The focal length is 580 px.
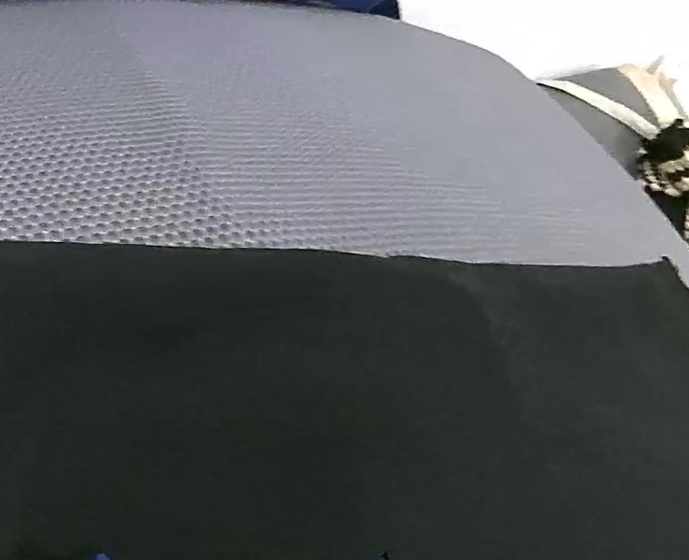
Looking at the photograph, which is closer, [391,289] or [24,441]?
[24,441]

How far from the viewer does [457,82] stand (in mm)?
484

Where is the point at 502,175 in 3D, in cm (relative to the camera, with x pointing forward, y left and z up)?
(38.1, -10.8, 7.4)

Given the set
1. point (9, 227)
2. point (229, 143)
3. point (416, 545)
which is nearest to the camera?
point (416, 545)

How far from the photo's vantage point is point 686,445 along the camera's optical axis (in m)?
0.267

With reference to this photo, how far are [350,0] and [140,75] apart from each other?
0.276 meters

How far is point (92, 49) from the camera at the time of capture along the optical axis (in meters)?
0.295

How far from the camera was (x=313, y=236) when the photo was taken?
0.246 meters

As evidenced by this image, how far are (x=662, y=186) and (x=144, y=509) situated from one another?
2.612 ft

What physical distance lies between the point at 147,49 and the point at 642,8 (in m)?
0.872

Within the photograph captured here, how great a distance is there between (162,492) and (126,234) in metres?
0.104

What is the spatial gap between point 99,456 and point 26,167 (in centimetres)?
13.6

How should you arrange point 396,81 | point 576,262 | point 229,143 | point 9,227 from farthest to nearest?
point 396,81 → point 576,262 → point 229,143 → point 9,227

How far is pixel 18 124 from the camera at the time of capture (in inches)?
8.84

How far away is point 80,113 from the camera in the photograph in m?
0.246

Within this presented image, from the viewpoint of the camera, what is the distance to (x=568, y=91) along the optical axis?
81.2 cm

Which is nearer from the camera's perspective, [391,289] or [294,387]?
[294,387]

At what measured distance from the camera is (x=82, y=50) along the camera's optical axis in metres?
0.290

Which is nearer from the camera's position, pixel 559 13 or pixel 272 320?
pixel 272 320

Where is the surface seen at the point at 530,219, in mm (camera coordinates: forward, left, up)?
(354, -118, 42)

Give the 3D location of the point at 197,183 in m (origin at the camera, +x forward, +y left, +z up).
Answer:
(0.240, 0.061, 0.043)

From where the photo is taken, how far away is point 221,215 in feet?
0.757

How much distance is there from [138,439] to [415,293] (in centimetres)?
13.2
